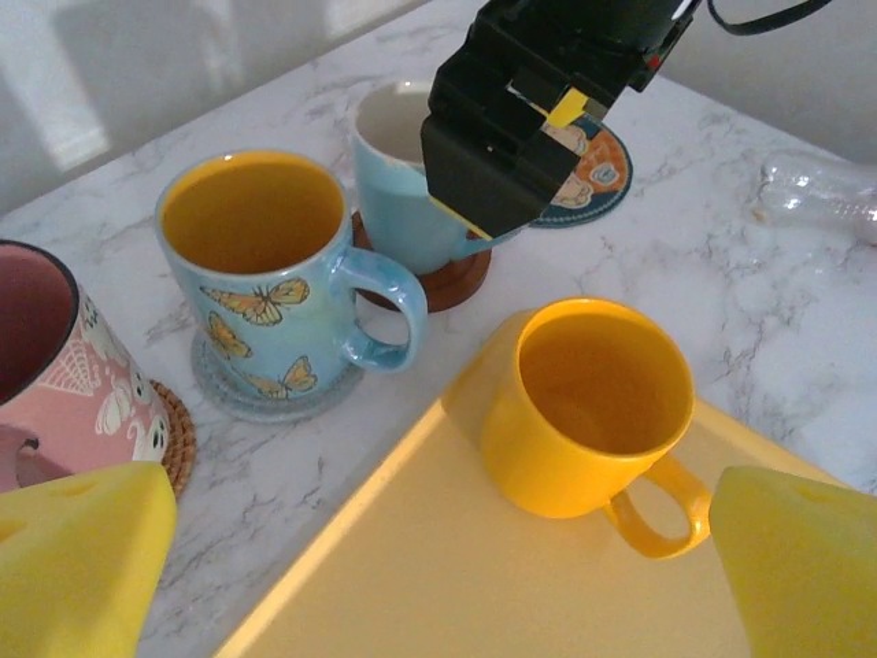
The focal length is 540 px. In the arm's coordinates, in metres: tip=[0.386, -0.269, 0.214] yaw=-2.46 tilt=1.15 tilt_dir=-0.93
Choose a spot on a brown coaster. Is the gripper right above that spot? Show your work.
Brown coaster: pixel (459, 281)
Spot straight below the gripper: (407, 633)
Gap right in the picture ≈ 0.026 m
Gap up in the picture ≈ 0.216 m
Picture right, in the arm's axes = (cos(yaw), sin(yaw)) = (cos(-2.46), sin(-2.46)) = (-0.777, -0.630)
Picture up, in the arm's axes = (-sin(yaw), cos(yaw)) = (0.630, -0.777)
Move = gap right × picture right + gap up × picture up = 0.026 × (-0.777, -0.630) + 0.216 × (0.630, -0.777) = (0.116, -0.184) m
New position = tip + move = (0.386, -0.269) + (0.116, -0.184) = (0.502, -0.453) m
Length of the move = √(0.116² + (-0.184)²) = 0.218 m
Lined up (within 0.02 m)? 0.218 ≥ 0.02, so no
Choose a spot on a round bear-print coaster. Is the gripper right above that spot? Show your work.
Round bear-print coaster: pixel (596, 172)
Spot straight below the gripper: (407, 633)
Gap right in the picture ≈ 0.148 m
Gap up in the picture ≈ 0.354 m
Picture right, in the arm's axes = (cos(yaw), sin(yaw)) = (cos(-2.46), sin(-2.46)) = (-0.777, -0.630)
Picture up, in the arm's axes = (-sin(yaw), cos(yaw)) = (0.630, -0.777)
Move = gap right × picture right + gap up × picture up = 0.148 × (-0.777, -0.630) + 0.354 × (0.630, -0.777) = (0.108, -0.368) m
New position = tip + move = (0.386, -0.269) + (0.108, -0.368) = (0.494, -0.637) m
Length of the move = √(0.108² + (-0.368)²) = 0.384 m
Lined up (within 0.02 m)? 0.384 ≥ 0.02, so no
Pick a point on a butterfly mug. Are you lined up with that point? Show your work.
Butterfly mug: pixel (261, 261)
Spot straight below the gripper: (407, 633)
Gap right in the picture ≈ -0.096 m
Gap up in the picture ≈ 0.181 m
Picture right, in the arm's axes = (cos(yaw), sin(yaw)) = (cos(-2.46), sin(-2.46)) = (-0.777, -0.630)
Picture up, in the arm's axes = (-sin(yaw), cos(yaw)) = (0.630, -0.777)
Move = gap right × picture right + gap up × picture up = -0.096 × (-0.777, -0.630) + 0.181 × (0.630, -0.777) = (0.189, -0.080) m
New position = tip + move = (0.386, -0.269) + (0.189, -0.080) = (0.575, -0.349) m
Length of the move = √(0.189² + (-0.080)²) = 0.205 m
Lined up (within 0.02 m)? 0.205 ≥ 0.02, so no
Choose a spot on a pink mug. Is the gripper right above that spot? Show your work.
Pink mug: pixel (55, 357)
Spot straight below the gripper: (407, 633)
Gap right in the picture ≈ -0.132 m
Gap up in the picture ≈ 0.069 m
Picture right, in the arm's axes = (cos(yaw), sin(yaw)) = (cos(-2.46), sin(-2.46)) = (-0.777, -0.630)
Picture up, in the arm's axes = (-sin(yaw), cos(yaw)) = (0.630, -0.777)
Move = gap right × picture right + gap up × picture up = -0.132 × (-0.777, -0.630) + 0.069 × (0.630, -0.777) = (0.146, 0.030) m
New position = tip + move = (0.386, -0.269) + (0.146, 0.030) = (0.532, -0.239) m
Length of the move = √(0.146² + 0.030²) = 0.149 m
Lined up (within 0.02 m)? 0.149 ≥ 0.02, so no
